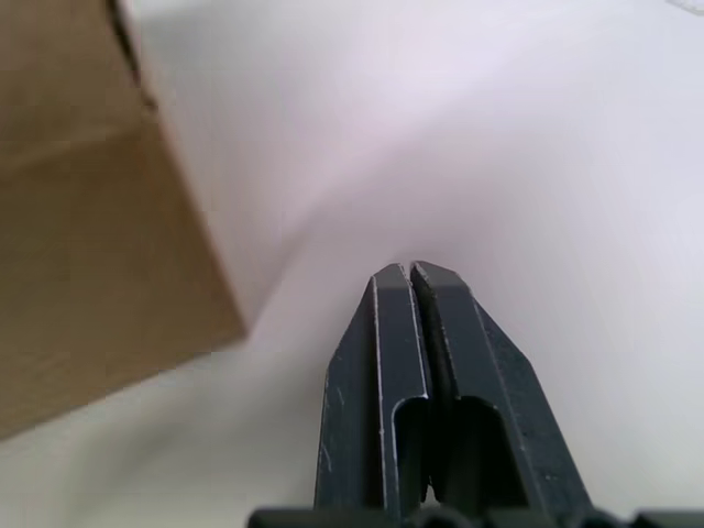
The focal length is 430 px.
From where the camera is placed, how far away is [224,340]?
90 mm

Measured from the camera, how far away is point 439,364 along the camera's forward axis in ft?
0.209

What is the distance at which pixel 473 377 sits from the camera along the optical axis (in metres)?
0.060

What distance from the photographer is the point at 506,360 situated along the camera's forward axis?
0.213 feet

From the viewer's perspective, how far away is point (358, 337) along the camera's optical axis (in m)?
0.069

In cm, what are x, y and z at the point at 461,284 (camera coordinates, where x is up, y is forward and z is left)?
(-0.4, 7.7, -1.9)

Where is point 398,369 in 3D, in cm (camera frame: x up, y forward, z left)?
(-1.5, 6.2, -0.6)

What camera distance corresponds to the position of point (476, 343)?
6.5 cm

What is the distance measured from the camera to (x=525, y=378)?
63 millimetres

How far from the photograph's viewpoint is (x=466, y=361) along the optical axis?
0.204 ft

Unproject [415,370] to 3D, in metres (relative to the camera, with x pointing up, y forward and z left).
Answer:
(-0.016, 0.062, -0.009)

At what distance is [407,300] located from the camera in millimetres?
74
